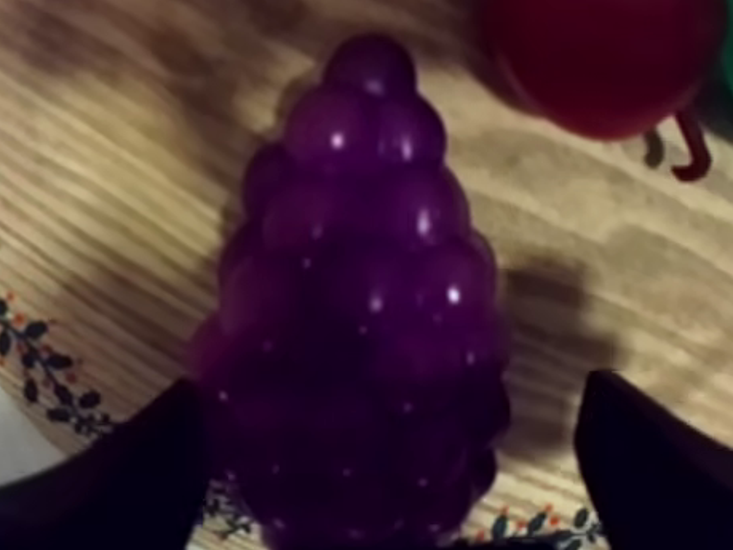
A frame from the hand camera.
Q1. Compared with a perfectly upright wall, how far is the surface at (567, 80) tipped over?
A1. About 50 degrees

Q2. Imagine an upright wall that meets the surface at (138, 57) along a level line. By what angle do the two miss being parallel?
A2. About 89 degrees

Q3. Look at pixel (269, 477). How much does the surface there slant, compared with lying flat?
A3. About 17 degrees

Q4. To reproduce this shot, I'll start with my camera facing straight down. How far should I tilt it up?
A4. About 19 degrees

